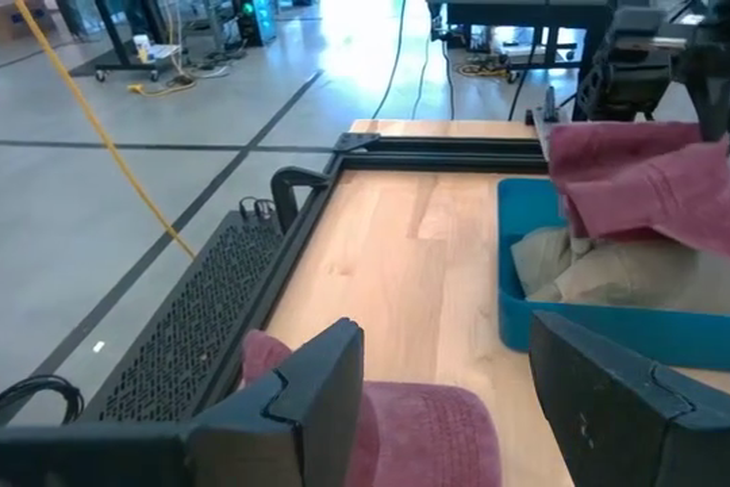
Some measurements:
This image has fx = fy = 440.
(1) As a diptych made by cutting this image in two, which panel omits the maroon hat seen at (640, 177), left or right?
(a) left
(b) right
Solution: (a) left
(2) Where should a highlight box go to cover the maroon hat seen at (640, 177), right or left?
(a) right
(b) left
Solution: (a) right
(3) In a 1x2 grid whose cells are indexed by decreasing x, which cell contains the tan hat seen at (656, 275), column 0 or column 1?
(a) column 0
(b) column 1
Solution: (a) column 0
(4) Sorting the maroon hat seen at (640, 177) and the tan hat seen at (656, 275) by pixel row counted from the top, smallest first, which ends up first in the list: the tan hat seen at (656, 275) or the maroon hat seen at (640, 177)?
(a) the maroon hat
(b) the tan hat
Solution: (a) the maroon hat
(5) A curtain is raised over the photo from its bottom edge. Which of the tan hat seen at (656, 275) or the maroon hat seen at (640, 177) gets covered first?
(a) the tan hat
(b) the maroon hat
Solution: (a) the tan hat
